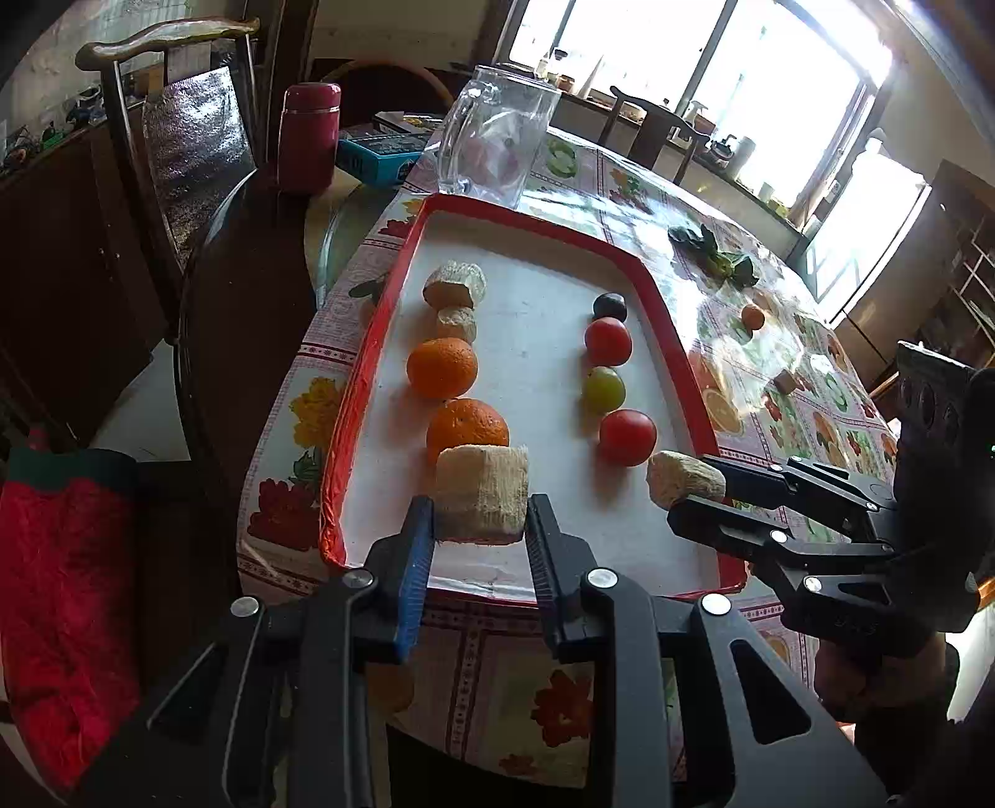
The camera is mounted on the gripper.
The small pale chunk located at (x=482, y=483) is approximately 27 mm in width.
A straight line from the red-rimmed tray located at (x=544, y=270) to the small orange fruit located at (x=440, y=366) would be 177 mm long.
